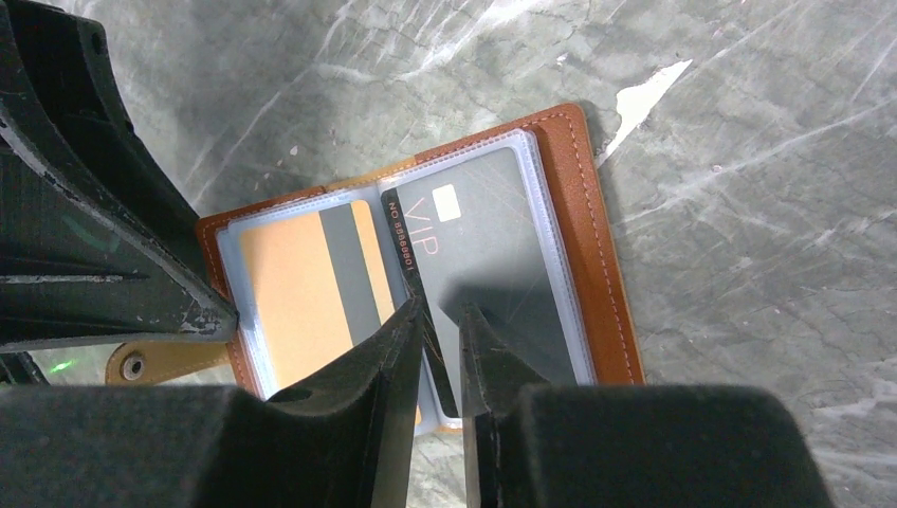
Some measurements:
(1) How far are the tips of the gripper jaws from the brown leather wallet?
(1) 0.8 inches
(2) 4.1 inches
(3) 2.4 inches
(4) 1.4 inches
Solution: 2
(2) Quick check: fingertips to the dark grey card at (465, 206), along the approach axis, how far?
(1) 1.0 inches
(2) 1.8 inches
(3) 0.6 inches
Solution: 1
(3) How much do the fingers need to go left or right to get in line with the dark grey card at (465, 206)?
Solution: 0.3 inches right
